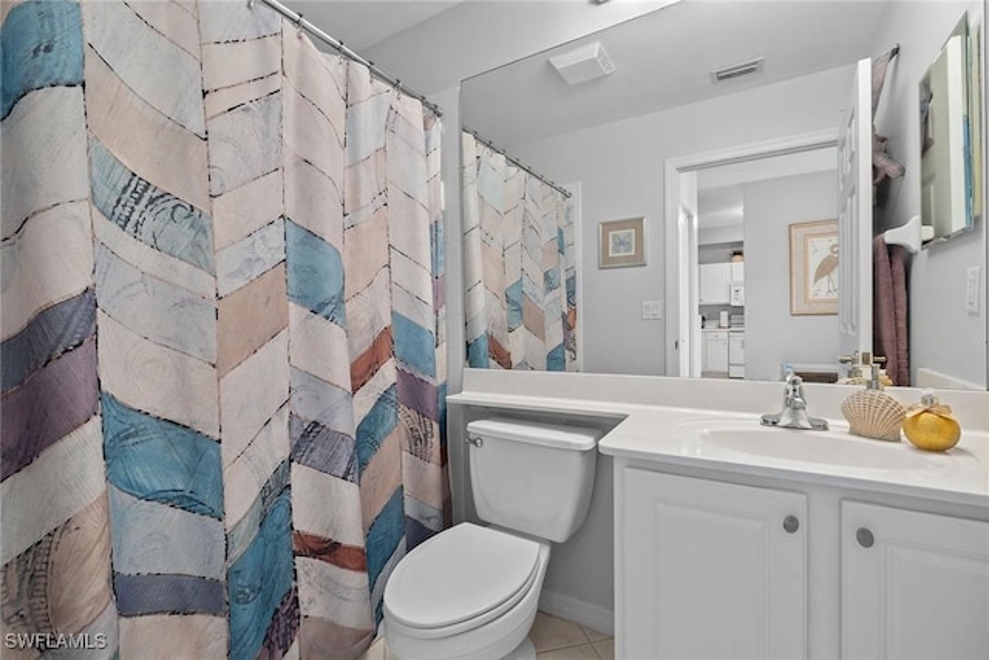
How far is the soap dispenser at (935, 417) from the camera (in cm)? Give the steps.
Edge pixels: (909, 407), (954, 447)
Physical span ≈ 12.7 cm
Span in the image = √((954 − 909)² + (447 − 407)²) = 60 px
Focal length ≈ 470 px
Depth = focal length × physical span ÷ span in the image = 470 × 12.7 ÷ 60 = 99.5 cm
